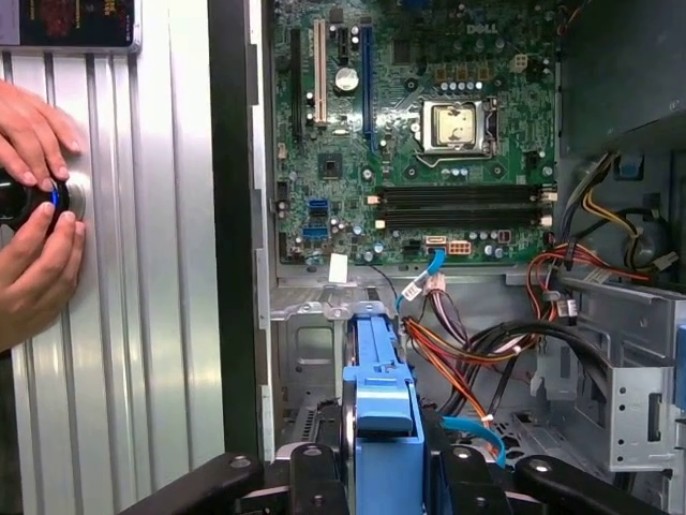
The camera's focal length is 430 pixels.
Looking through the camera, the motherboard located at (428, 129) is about 36.7 centimeters away.
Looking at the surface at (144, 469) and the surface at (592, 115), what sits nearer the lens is the surface at (592, 115).
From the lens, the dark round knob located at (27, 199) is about 35.8 centimeters away.
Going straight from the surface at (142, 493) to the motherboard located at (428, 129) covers 44.4 centimeters.
